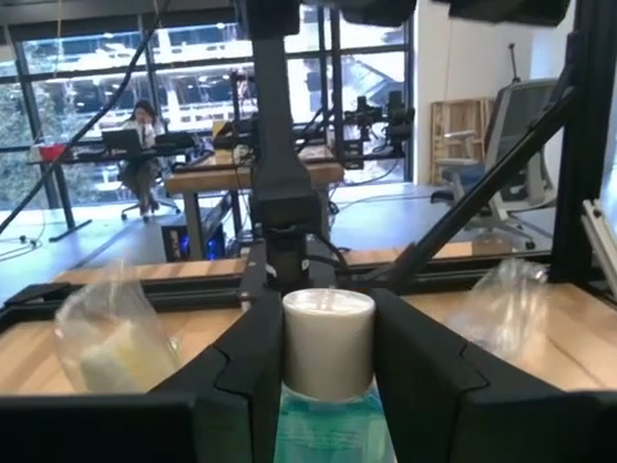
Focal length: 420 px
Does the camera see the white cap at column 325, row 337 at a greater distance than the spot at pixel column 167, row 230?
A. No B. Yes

A.

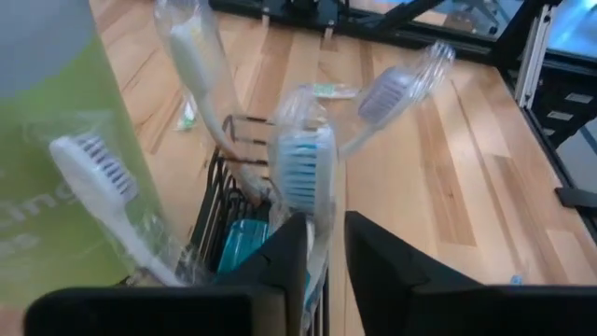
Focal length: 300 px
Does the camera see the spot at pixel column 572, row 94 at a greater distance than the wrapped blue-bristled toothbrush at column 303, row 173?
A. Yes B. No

A.

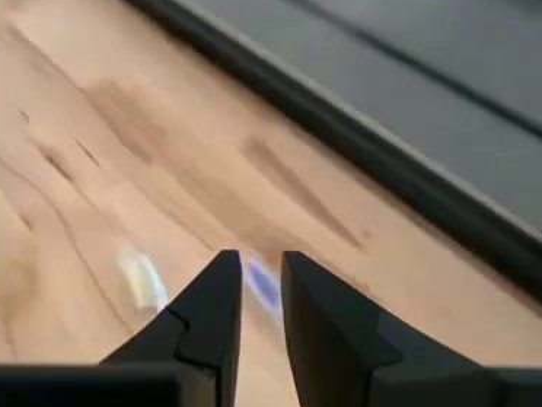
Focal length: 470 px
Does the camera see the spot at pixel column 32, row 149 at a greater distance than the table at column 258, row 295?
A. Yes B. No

A.

